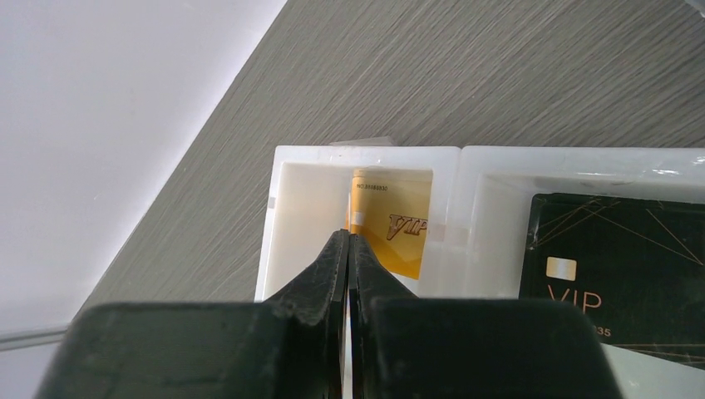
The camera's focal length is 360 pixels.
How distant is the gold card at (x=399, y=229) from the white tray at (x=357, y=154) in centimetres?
Looks like 6.0 cm.
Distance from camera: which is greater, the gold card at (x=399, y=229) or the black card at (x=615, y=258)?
The gold card is the farther one.
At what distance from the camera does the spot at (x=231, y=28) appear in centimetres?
Roughly 38.4 cm from the viewpoint.
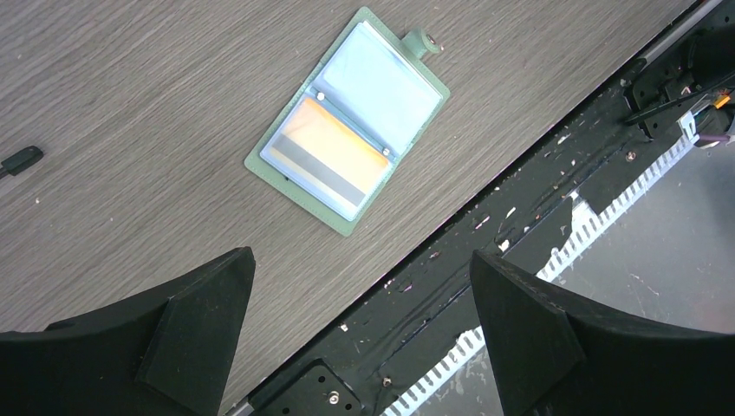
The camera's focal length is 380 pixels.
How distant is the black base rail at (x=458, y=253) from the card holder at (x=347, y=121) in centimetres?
Looks like 16.5 cm.
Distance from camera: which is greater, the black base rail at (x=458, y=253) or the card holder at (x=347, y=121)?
The black base rail is the farther one.
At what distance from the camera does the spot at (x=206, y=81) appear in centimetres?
Roughly 27.7 cm from the viewpoint.
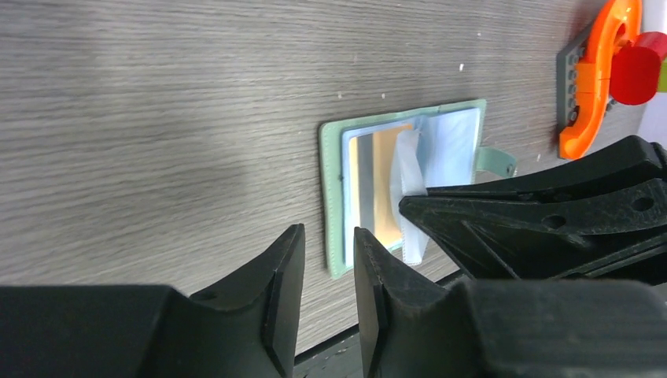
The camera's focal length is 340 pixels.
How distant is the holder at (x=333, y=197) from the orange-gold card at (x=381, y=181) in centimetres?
Looks like 4.0 cm.
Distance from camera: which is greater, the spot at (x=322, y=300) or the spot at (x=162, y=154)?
The spot at (x=322, y=300) is the farther one.
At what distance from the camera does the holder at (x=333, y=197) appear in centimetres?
Roughly 20.7 cm from the viewpoint.
